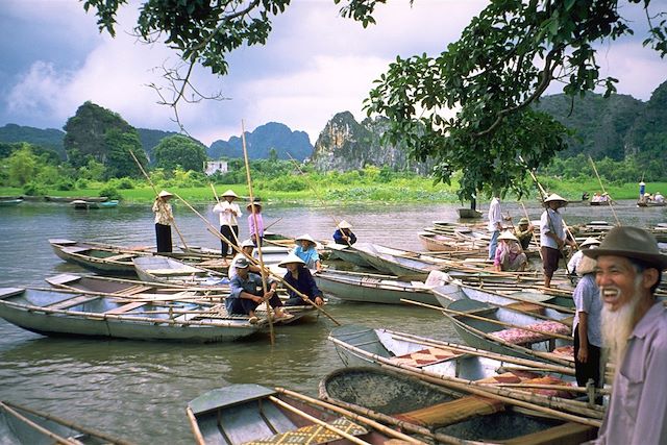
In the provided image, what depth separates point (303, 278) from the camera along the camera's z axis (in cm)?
824

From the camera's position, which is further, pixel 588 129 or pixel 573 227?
pixel 588 129

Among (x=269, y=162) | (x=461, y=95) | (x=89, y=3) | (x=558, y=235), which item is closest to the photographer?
(x=89, y=3)

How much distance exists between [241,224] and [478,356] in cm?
2451

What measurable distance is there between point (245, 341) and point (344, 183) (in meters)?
46.4

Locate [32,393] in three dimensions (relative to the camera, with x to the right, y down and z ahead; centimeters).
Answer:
(-346, 197, 639)

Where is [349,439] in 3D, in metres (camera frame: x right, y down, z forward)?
(0.11, 1.45, 3.72)

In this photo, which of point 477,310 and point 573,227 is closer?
point 477,310

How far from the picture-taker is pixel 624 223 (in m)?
25.6

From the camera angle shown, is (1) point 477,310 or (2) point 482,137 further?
(1) point 477,310

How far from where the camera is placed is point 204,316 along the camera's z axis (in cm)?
785

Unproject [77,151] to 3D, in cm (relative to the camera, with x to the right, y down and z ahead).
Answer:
(-2754, -763, 5972)

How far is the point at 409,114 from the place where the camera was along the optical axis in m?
4.56

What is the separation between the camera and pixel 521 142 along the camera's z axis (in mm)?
4562

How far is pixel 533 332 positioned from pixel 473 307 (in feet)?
3.45

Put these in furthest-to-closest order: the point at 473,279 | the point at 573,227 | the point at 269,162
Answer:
the point at 269,162, the point at 573,227, the point at 473,279

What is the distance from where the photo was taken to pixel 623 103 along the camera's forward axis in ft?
228

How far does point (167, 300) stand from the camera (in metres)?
8.52

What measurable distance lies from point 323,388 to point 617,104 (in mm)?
75656

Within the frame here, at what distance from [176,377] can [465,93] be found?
475 centimetres

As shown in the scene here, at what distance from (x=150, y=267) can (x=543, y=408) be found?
374 inches

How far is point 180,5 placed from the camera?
12.0ft

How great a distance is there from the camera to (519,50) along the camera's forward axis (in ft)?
12.3
